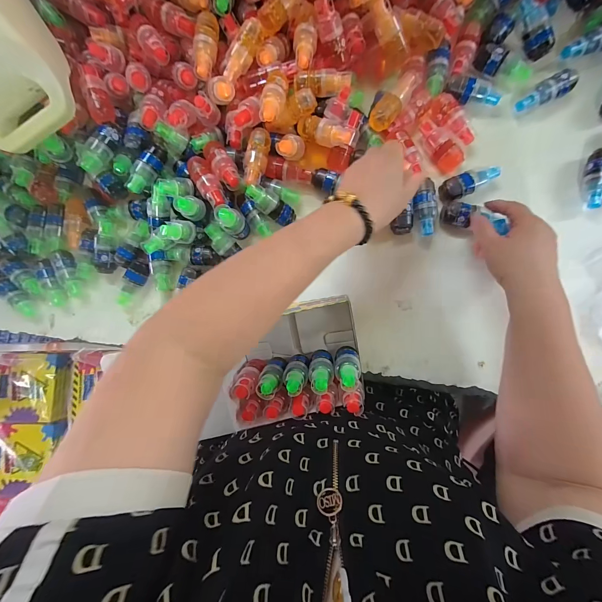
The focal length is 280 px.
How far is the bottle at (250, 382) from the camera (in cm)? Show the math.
Endpoints: (254, 359), (237, 401)
Physical size ≈ 5.9 cm
Size in the image = √((254 − 237)² + (401 − 359)²) = 45 px
Depth = focal length × physical size / size in the image = 280 × 5.9 / 45 = 36.7 cm
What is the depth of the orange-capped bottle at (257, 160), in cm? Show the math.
Endpoints: (262, 127), (250, 185)
Physical size ≈ 8.2 cm
Size in the image = √((262 − 250)² + (185 − 127)²) = 59 px
Depth = focal length × physical size / size in the image = 280 × 8.2 / 59 = 38.9 cm
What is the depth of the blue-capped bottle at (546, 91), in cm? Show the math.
Endpoints: (514, 107), (578, 75)
Physical size ≈ 10.0 cm
Size in the image = √((578 − 514)² + (107 − 75)²) = 72 px
Depth = focal length × physical size / size in the image = 280 × 10.0 / 72 = 38.9 cm
